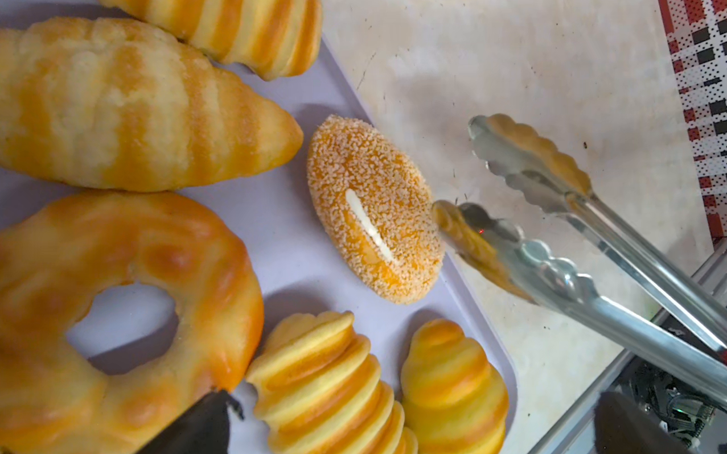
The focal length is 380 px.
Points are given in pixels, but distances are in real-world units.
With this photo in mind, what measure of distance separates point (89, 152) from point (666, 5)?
0.774 m

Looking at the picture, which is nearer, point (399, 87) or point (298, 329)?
point (298, 329)

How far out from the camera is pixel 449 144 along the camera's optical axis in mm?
288

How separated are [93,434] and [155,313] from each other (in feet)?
0.153

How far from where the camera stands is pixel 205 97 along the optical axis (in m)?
0.170

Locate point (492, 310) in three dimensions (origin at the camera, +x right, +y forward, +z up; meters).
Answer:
(0.105, 0.300, -0.061)

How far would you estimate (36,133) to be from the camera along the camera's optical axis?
0.483 feet

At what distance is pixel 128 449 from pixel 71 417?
0.075 feet

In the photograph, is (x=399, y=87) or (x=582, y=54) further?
(x=582, y=54)

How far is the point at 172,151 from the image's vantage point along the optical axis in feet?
0.532

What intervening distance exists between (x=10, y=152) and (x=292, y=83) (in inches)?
4.95

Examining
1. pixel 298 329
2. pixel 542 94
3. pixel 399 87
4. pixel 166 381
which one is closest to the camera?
pixel 166 381

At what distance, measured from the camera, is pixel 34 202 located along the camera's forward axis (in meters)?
0.175

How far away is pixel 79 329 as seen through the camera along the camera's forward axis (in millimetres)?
180

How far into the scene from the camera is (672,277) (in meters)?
0.162

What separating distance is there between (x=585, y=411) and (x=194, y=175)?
1.219ft

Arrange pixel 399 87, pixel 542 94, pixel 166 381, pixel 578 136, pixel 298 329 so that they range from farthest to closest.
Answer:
1. pixel 578 136
2. pixel 542 94
3. pixel 399 87
4. pixel 298 329
5. pixel 166 381

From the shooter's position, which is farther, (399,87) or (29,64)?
(399,87)

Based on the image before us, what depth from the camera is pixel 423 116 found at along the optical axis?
0.278 meters

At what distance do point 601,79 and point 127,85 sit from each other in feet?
1.505

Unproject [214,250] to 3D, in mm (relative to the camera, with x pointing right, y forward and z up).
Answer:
(-65, 183, -9)

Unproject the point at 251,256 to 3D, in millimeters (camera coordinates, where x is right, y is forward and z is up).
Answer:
(-57, 214, -14)

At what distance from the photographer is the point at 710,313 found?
16.8cm
